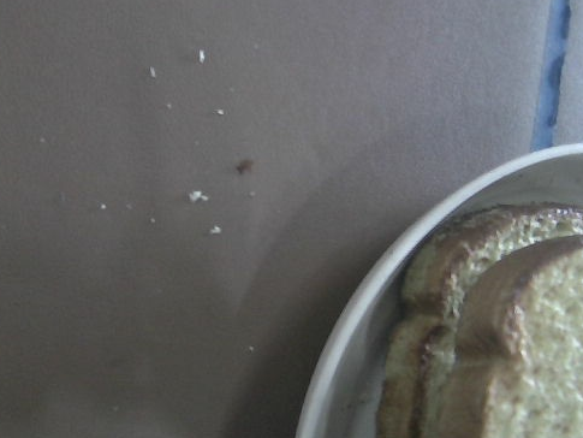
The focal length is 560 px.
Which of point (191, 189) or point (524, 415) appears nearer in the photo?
point (524, 415)

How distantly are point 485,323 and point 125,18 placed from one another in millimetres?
118

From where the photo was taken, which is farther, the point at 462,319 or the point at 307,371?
the point at 307,371

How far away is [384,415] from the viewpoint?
0.167 meters

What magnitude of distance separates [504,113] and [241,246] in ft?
0.339

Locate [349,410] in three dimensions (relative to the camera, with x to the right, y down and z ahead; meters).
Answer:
(0.017, 0.057, 0.169)

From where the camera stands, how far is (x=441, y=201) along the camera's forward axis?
0.175 metres

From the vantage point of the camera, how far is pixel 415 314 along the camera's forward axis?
0.532ft

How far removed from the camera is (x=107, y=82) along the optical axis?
0.466 feet

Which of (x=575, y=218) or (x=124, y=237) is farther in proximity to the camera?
(x=575, y=218)

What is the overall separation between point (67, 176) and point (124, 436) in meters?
0.072

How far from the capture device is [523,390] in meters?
0.133

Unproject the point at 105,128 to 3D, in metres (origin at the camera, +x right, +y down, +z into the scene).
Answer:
(-0.048, -0.024, 0.143)

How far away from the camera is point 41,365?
143 mm

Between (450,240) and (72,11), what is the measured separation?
117 millimetres

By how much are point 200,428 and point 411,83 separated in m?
0.123

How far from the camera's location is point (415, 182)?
0.182 m

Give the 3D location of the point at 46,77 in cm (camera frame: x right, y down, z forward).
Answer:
(-6.1, -3.5, 13.6)

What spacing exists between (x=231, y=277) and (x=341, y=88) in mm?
65

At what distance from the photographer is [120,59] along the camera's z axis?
143 mm

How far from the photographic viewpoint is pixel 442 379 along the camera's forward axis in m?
0.153
